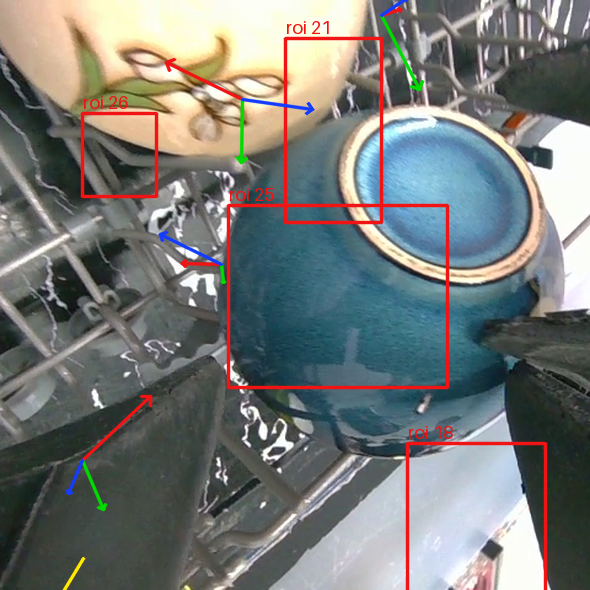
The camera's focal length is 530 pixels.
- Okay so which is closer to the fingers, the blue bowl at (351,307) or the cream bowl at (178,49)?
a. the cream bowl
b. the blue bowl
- b
